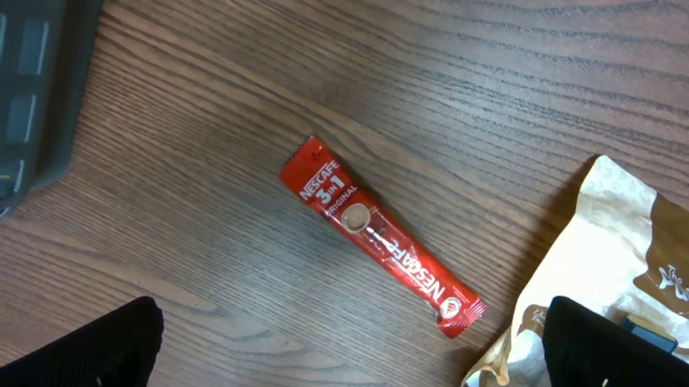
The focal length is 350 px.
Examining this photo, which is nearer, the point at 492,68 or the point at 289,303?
the point at 492,68

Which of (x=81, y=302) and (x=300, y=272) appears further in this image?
(x=81, y=302)

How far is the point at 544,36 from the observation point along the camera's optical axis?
184 mm

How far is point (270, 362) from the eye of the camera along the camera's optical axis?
26.1cm

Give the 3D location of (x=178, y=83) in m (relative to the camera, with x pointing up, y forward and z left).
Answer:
(0.067, 0.209, 0.101)

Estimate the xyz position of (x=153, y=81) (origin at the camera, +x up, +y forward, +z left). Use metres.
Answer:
(0.068, 0.210, 0.116)

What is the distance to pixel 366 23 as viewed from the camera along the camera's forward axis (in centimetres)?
19.1

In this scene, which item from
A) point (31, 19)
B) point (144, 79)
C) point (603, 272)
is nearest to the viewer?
point (31, 19)

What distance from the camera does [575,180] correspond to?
203mm

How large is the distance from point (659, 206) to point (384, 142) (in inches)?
6.38

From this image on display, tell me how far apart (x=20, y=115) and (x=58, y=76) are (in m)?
0.030

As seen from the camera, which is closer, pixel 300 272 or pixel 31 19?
pixel 31 19

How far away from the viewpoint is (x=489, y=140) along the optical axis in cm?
20.2

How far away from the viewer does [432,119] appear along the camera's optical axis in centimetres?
20.1

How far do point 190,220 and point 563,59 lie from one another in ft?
0.801

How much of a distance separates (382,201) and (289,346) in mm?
131

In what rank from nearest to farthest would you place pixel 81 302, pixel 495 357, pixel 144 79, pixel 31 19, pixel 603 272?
pixel 31 19, pixel 603 272, pixel 144 79, pixel 495 357, pixel 81 302

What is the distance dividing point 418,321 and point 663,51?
20.8 cm

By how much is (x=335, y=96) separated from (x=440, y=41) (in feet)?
0.213

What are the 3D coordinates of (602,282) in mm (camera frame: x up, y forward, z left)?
(-49, 192, -142)

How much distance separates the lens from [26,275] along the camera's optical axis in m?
0.261

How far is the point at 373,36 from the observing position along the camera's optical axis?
0.192 m

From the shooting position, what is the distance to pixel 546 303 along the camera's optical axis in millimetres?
207
